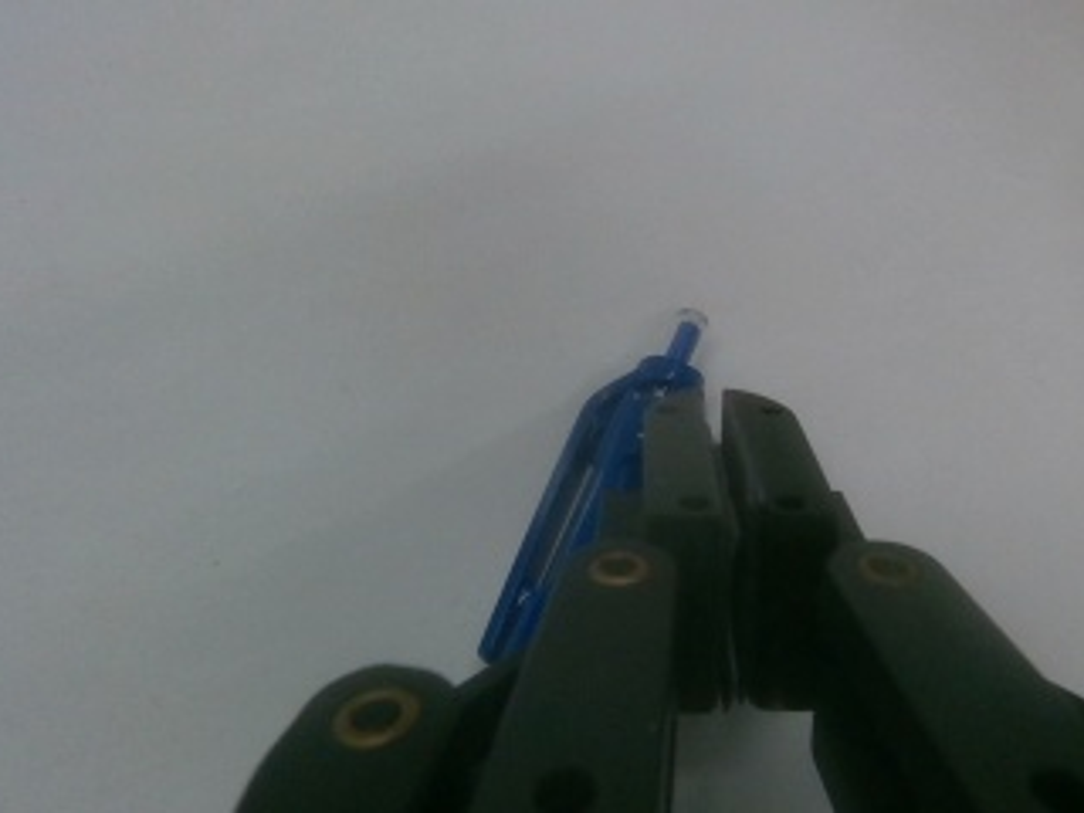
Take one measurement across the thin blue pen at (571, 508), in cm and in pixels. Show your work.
Physical size ≈ 6.5 cm
Edges: (481, 655), (693, 312)
Size in the image = √((693 − 481)² + (655 − 312)²) = 403 px
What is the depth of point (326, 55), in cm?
14.5
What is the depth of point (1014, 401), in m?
0.127
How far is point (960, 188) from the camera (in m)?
0.147
